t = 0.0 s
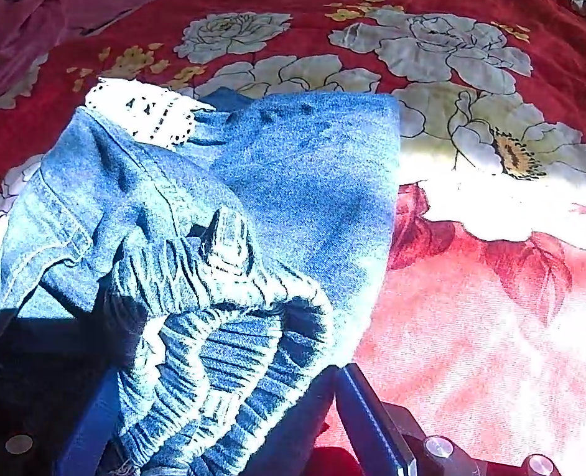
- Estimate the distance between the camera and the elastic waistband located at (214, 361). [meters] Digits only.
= 0.105
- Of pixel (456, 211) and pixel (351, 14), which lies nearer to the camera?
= pixel (456, 211)
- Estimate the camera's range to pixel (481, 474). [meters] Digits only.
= 0.068
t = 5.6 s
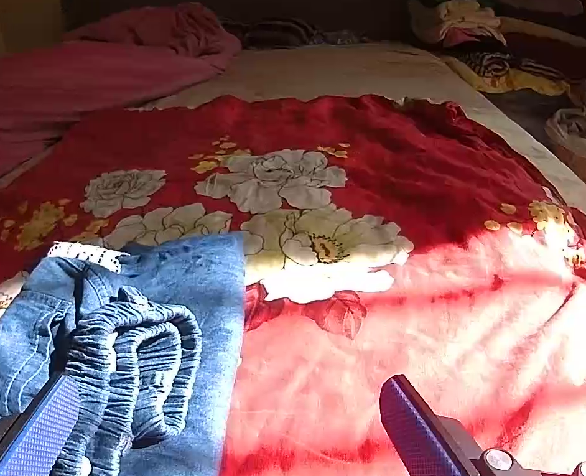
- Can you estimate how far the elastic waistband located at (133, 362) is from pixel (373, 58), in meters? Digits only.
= 1.391
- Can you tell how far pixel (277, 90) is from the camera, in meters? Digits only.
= 0.890
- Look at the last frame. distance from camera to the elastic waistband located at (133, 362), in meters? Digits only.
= 0.173
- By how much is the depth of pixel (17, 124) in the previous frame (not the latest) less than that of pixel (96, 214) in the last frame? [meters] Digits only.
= 0.088
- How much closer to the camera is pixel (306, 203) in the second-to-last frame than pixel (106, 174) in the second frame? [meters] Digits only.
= 0.315
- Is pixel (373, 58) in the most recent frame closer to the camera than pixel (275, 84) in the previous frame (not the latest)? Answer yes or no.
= no
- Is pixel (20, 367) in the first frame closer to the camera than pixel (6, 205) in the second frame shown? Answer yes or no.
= yes
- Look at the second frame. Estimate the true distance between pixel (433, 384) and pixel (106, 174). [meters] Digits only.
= 0.451
